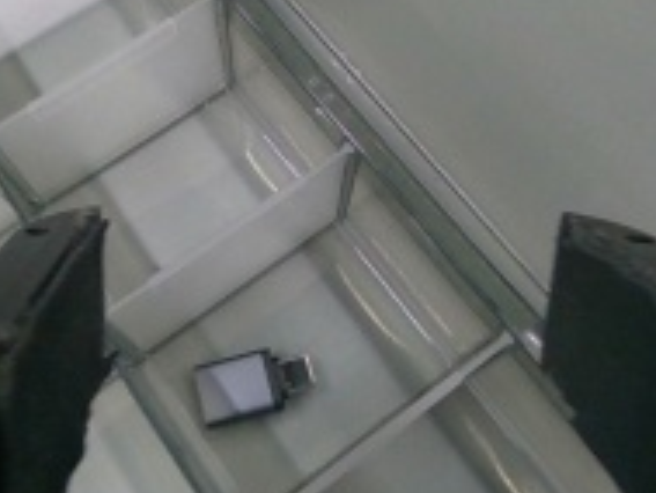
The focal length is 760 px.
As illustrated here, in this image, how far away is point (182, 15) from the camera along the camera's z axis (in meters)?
0.161

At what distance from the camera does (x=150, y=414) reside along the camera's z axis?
0.167 m

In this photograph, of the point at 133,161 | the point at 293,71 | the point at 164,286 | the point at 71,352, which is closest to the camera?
the point at 71,352

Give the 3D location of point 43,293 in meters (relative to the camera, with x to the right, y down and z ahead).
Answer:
(-0.029, 0.005, 0.075)

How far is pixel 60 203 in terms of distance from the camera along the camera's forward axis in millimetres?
188

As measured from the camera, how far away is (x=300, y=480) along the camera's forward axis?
172 millimetres

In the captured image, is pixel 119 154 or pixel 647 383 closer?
pixel 647 383

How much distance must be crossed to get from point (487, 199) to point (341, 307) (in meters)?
0.046

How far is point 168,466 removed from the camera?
6.72 inches

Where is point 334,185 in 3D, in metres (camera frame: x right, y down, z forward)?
(0.001, -0.013, 0.164)

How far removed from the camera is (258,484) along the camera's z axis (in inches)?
6.75

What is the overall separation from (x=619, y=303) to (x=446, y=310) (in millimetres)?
98

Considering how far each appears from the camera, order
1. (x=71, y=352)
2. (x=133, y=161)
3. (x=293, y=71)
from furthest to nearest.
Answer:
(x=133, y=161) > (x=293, y=71) > (x=71, y=352)

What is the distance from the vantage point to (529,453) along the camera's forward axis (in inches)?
6.97

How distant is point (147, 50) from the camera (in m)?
0.162

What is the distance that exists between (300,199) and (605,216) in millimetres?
83

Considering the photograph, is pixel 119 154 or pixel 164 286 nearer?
pixel 164 286

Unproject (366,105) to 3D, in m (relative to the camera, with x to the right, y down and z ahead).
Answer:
(0.009, -0.037, 0.197)

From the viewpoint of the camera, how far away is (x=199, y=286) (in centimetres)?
16.0

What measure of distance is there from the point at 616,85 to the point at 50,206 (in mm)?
153

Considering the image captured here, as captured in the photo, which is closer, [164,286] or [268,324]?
[164,286]

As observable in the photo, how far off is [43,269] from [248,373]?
97 mm

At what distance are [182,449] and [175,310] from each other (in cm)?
3.3
